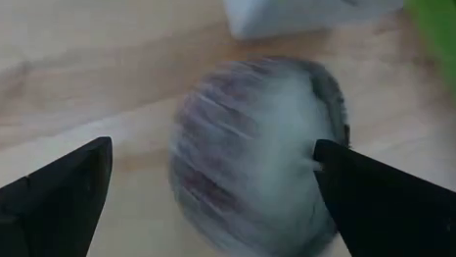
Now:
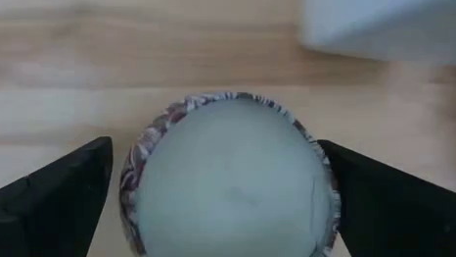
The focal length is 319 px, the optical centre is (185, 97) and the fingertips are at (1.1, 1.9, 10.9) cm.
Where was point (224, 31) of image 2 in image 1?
[161, 47]
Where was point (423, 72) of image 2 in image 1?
[365, 26]
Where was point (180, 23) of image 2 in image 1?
[119, 51]
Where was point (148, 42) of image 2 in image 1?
[94, 78]
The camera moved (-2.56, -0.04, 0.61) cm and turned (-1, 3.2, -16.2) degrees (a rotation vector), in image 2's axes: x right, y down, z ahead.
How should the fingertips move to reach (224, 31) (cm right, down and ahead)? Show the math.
Match in image 1: (161, 47)
Lens distortion: small
Corrected for the turn = (161, 47) rotated by (1, -3.2, 16.2) degrees = (159, 34)
Parallax in x = 159 - 224 = -65 px
Pixels from centre = 159 - 185 = -26 px
Depth = (focal length * move right - pixels from centre * move ahead) / parallax = (319 * (-2.56) - (-26) * 0.61) / (-65) = (-816.64 - (-15.86)) / (-65) = -800.78 / (-65) = 12.3 cm
Right of the camera = (x - centre x) * depth / focal length = (224 - 185) * 12.3 / 319 = 1.5 cm
Down from the camera = (y - centre y) * depth / focal length = (31 - 97) * 12.3 / 319 = -2.5 cm
Offset = (right, down, depth) - fingertips = (1.5, -2.5, 12.3) - (1.1, 1.9, 10.9) = (0.4, -4.4, 1.4) cm
Between the fingers? no
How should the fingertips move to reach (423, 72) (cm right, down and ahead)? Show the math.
Match in image 1: (365, 26)
Lens distortion: small
Corrected for the turn = (365, 26) rotated by (1, -3.2, 16.2) degrees = (356, 72)
Parallax in x = 356 - 423 = -67 px
Pixels from centre = 356 - 185 = 171 px
Depth = (focal length * move right - pixels from centre * move ahead) / parallax = (319 * (-2.56) - 171 * 0.61) / (-67) = (-816.64 - 104.31) / (-67) = -920.95 / (-67) = 13.7 cm
Right of the camera: about 10.4 cm
Down from the camera: about -1.1 cm
Offset = (right, down, depth) - fingertips = (10.4, -1.1, 13.7) - (1.1, 1.9, 10.9) = (9.3, -3.0, 2.8) cm
Between the fingers? no
